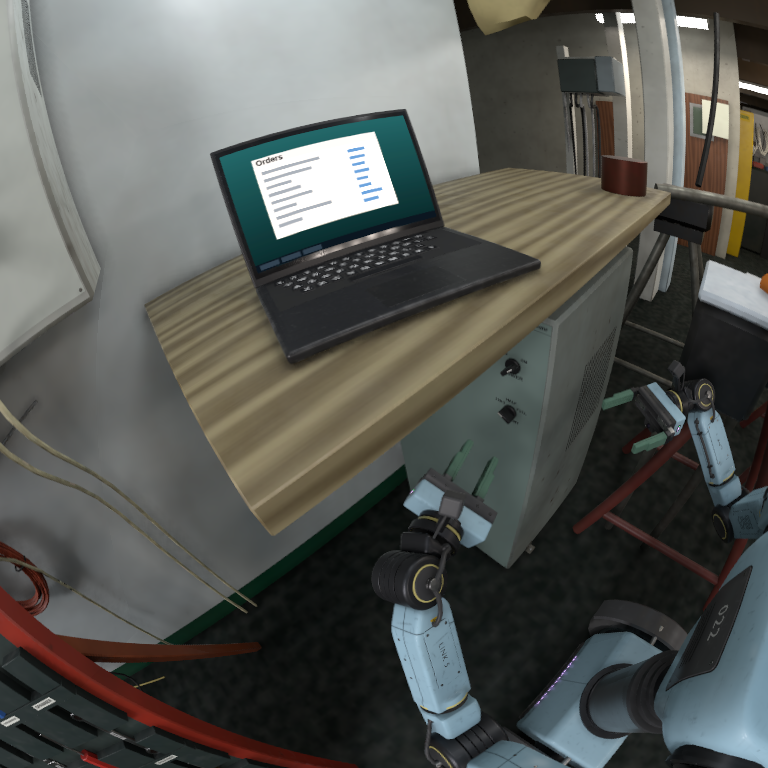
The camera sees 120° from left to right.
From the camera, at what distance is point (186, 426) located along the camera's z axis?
2.708 feet

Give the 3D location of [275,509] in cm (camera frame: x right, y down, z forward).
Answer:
(-7.6, 8.7, 23.8)

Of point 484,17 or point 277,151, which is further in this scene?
point 484,17

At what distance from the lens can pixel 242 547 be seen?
43.47 inches

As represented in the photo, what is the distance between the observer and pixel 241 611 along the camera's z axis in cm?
118.4

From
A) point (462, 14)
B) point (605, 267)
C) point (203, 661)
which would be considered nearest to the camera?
point (605, 267)

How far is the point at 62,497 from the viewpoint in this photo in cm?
63.1

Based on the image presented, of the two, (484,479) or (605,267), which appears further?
(605,267)

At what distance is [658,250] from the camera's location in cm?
128.8

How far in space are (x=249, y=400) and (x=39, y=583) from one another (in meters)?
0.994

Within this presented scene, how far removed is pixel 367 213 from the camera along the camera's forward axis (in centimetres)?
52.7

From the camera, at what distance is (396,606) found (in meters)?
0.394

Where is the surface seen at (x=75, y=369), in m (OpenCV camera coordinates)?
(-0.656, -0.031, 0.586)

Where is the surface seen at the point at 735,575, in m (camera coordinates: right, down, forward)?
(0.430, 0.234, 0.255)

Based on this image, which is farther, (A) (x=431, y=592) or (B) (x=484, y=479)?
(B) (x=484, y=479)

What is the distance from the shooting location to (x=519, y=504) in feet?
2.930

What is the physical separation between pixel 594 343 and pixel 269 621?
1.412 meters

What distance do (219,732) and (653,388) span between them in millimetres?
1061

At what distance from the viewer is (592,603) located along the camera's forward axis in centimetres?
98.4

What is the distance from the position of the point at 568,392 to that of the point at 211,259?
83.2cm

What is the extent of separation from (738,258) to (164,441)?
18.547 feet

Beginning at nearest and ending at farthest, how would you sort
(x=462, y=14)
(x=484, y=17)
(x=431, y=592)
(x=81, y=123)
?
(x=431, y=592) → (x=81, y=123) → (x=484, y=17) → (x=462, y=14)

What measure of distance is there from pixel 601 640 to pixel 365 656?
760 millimetres
